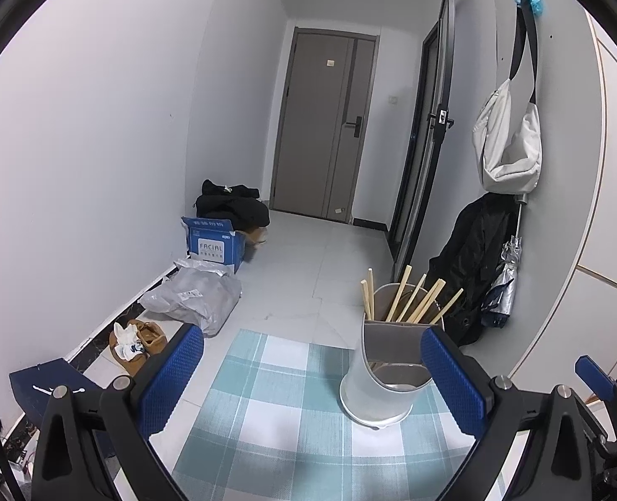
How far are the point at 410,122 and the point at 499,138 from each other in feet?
6.573

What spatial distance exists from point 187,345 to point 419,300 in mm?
296

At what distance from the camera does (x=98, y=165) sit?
615mm

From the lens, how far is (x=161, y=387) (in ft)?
0.222

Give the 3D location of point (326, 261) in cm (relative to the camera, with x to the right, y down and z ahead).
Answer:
(12.4, 7.3, 175.9)

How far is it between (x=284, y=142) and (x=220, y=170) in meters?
1.081

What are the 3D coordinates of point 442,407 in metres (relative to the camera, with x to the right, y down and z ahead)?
(0.218, 0.254, 0.321)

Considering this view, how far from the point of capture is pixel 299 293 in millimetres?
1359

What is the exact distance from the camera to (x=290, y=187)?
8.567 feet

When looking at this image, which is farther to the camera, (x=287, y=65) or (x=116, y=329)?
(x=287, y=65)

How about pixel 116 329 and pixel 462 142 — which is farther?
pixel 462 142

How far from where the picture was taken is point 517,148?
0.436 meters

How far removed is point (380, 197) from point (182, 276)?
79.49 inches

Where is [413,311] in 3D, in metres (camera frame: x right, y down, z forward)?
(0.138, 0.079, 0.315)

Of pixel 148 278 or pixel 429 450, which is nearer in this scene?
pixel 429 450

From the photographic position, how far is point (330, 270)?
1.648 m

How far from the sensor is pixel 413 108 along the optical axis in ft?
6.765

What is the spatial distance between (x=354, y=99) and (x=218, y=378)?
251.6cm

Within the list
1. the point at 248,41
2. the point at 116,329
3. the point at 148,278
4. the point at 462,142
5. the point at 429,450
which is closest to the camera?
the point at 429,450

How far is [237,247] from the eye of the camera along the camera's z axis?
1.384 metres

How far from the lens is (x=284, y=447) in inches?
10.02

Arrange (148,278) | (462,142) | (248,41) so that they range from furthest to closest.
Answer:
(248,41) > (148,278) > (462,142)

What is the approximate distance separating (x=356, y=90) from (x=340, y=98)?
0.176m
